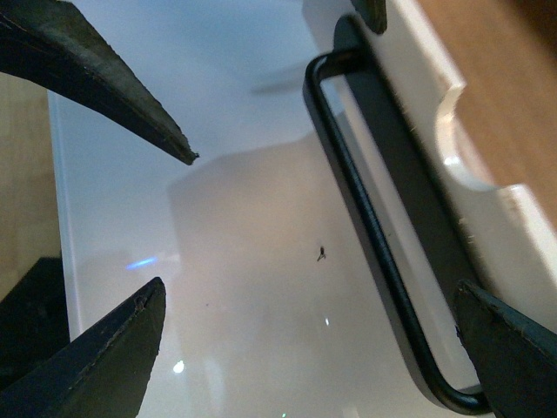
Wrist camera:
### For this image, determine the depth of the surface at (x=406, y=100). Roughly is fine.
15 cm

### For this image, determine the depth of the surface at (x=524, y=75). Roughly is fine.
22 cm

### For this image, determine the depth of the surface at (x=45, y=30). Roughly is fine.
9 cm

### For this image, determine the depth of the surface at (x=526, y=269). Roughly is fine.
11 cm

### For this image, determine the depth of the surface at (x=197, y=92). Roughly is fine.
36 cm

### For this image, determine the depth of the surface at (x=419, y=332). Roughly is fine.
13 cm

